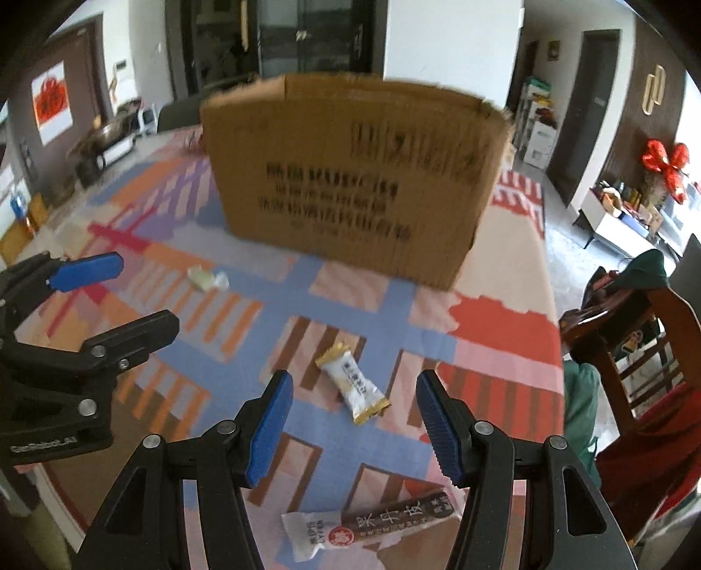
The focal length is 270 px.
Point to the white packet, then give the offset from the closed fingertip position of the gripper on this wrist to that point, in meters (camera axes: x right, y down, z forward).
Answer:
[354,384], offset (-0.001, 0.016, 0.039)

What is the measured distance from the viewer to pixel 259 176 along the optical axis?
0.631ft

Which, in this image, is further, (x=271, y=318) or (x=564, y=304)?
(x=564, y=304)

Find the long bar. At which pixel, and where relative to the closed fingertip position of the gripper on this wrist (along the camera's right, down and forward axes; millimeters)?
(373, 526), offset (9, 86, -20)

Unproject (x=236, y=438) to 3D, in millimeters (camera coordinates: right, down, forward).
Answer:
(-36, 41, 69)

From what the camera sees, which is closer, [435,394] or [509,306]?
[435,394]

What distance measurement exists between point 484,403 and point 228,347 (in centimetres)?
19.6

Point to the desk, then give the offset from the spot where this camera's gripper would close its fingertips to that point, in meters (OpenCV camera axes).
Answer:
(495, 316), offset (0.124, -0.024, 0.087)

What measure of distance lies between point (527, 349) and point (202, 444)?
234 mm

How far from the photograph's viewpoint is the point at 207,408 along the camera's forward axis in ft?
0.528

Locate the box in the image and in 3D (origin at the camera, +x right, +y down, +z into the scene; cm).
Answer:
[355, 176], at (0.1, -8.5, 16.9)

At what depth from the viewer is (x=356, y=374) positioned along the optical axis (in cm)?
17.2

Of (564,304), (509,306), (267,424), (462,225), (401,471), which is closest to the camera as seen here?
(267,424)

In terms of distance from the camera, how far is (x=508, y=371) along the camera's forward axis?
18.4cm

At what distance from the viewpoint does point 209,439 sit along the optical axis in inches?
2.56

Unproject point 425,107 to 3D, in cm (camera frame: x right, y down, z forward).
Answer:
(3.9, -10.7, 11.7)

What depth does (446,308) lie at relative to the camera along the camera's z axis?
221 mm

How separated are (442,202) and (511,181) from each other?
1.205 ft

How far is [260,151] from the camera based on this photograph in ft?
0.570

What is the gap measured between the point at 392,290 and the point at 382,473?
147 millimetres

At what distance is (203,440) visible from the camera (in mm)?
64
